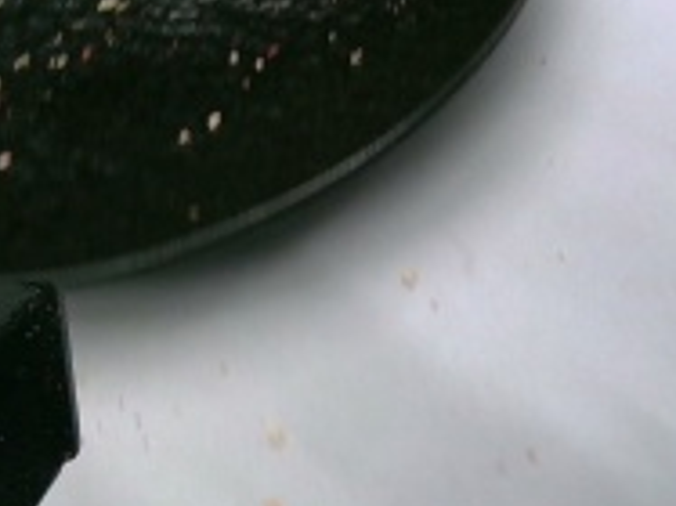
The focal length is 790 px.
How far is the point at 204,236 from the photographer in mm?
143

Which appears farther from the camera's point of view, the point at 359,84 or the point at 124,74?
the point at 124,74

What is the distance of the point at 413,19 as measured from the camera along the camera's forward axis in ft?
0.57

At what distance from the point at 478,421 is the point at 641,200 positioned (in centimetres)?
5.6

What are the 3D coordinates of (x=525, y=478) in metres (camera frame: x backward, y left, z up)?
(-0.128, -0.031, -0.037)

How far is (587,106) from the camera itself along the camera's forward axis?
0.17m

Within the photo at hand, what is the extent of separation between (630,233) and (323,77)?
0.241 feet

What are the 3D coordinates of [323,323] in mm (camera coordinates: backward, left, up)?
(-154, 3, -14)

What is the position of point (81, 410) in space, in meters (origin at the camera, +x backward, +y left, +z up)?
(-0.157, 0.050, -0.031)

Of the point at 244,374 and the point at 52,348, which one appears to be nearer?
the point at 52,348

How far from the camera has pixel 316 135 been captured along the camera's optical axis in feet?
0.52

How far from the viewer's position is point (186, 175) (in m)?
0.16

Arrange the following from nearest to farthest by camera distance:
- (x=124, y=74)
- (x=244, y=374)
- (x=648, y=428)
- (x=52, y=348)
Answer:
(x=52, y=348), (x=648, y=428), (x=244, y=374), (x=124, y=74)

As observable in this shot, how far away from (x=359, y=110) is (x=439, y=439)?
0.219 feet

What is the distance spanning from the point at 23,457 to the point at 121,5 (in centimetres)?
16.2

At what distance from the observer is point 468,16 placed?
16.5cm

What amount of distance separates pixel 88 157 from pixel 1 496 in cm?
11.3

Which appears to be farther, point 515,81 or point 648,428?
point 515,81

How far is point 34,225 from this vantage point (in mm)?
162

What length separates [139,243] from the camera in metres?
0.15

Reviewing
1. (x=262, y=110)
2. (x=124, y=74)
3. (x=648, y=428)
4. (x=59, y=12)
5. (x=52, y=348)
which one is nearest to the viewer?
(x=52, y=348)

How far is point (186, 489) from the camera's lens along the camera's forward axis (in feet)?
0.46

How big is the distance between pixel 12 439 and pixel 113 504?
7.0 centimetres
